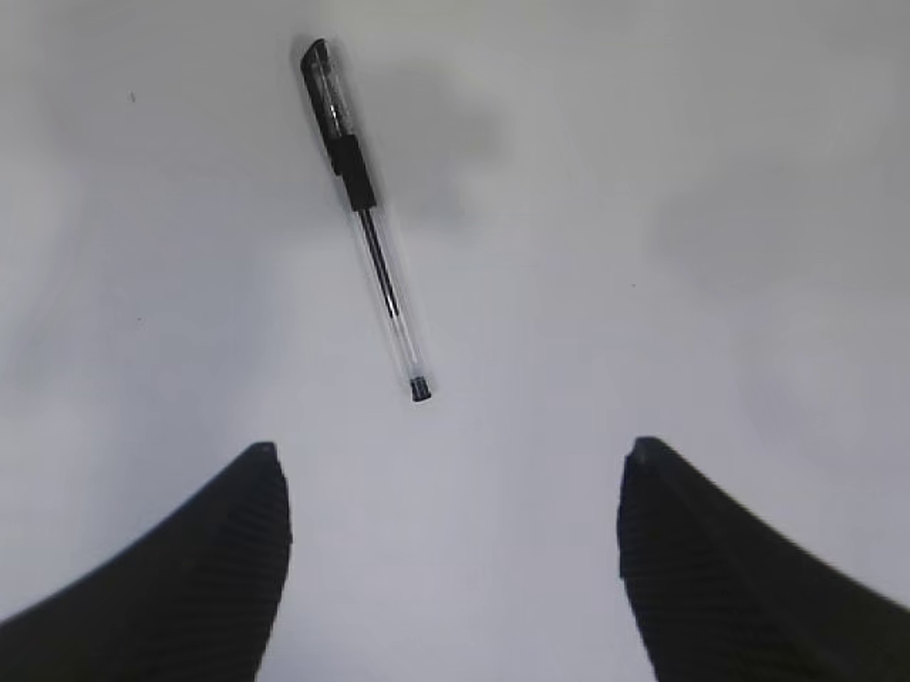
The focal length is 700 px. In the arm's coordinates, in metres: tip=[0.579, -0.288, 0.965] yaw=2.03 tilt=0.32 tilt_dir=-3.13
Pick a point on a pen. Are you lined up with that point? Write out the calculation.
Pen: pixel (364, 215)
Spot straight below the gripper: (383, 318)
Offset right in the picture ≈ -0.007 m
Offset up in the picture ≈ 0.042 m
Picture right, in the arm's axes = (cos(yaw), sin(yaw)) = (cos(2.03), sin(2.03)) = (-0.443, 0.896)
Picture up, in the arm's axes = (-sin(yaw), cos(yaw)) = (-0.896, -0.443)
Move = offset right × picture right + offset up × picture up = -0.007 × (-0.443, 0.896) + 0.042 × (-0.896, -0.443) = (-0.035, -0.025) m
New position = tip + move = (0.579, -0.288) + (-0.035, -0.025) = (0.544, -0.313) m
Length of the move = √((-0.035)² + (-0.025)²) = 0.043 m
Lined up (within 0.02 m)? 0.043 ≥ 0.02, so no
